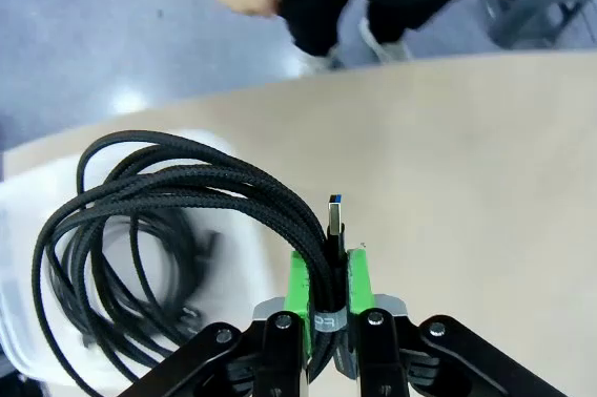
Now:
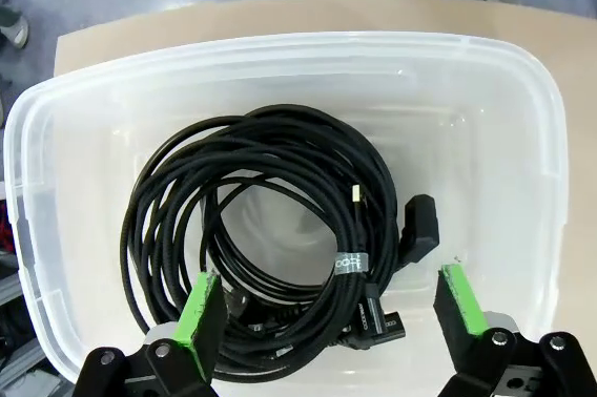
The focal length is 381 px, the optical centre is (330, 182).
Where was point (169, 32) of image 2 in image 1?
[68, 148]
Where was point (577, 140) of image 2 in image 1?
[340, 168]
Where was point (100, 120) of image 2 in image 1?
[33, 210]
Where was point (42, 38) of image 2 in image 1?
[4, 140]
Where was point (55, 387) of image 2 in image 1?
out of view
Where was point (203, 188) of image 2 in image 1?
[88, 244]
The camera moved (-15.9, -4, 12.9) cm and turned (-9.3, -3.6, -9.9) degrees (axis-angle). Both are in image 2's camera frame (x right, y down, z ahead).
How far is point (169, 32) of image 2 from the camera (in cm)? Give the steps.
Match in image 1: (68, 148)
Lens distortion: too large to triangulate
Depth ≈ 28.6 cm
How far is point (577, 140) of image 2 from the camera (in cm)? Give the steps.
Match in image 1: (340, 168)
Lens distortion: too large to triangulate
Depth ≈ 26.5 cm
